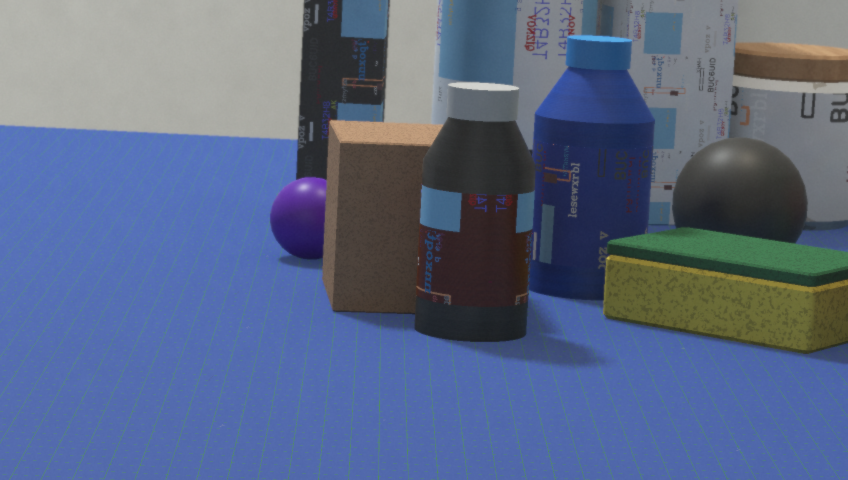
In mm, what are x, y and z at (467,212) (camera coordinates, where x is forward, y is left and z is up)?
(1122, -18, 11)

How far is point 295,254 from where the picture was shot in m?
1.306

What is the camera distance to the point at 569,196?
1.237m

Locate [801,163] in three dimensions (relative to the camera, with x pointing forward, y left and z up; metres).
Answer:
(1.480, -0.206, 0.042)

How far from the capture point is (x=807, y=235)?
147.5 centimetres

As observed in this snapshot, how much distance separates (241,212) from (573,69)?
0.273 metres

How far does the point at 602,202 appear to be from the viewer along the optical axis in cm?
123.6

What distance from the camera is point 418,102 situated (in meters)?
4.685

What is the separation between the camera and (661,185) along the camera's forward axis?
1480mm

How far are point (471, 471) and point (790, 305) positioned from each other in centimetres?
27.5

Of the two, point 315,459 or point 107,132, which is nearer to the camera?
point 315,459

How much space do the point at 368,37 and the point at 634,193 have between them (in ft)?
0.736

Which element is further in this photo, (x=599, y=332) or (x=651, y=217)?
(x=651, y=217)

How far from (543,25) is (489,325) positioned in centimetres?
35.8

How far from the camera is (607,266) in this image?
1.194m

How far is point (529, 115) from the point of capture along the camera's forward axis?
1.459 metres
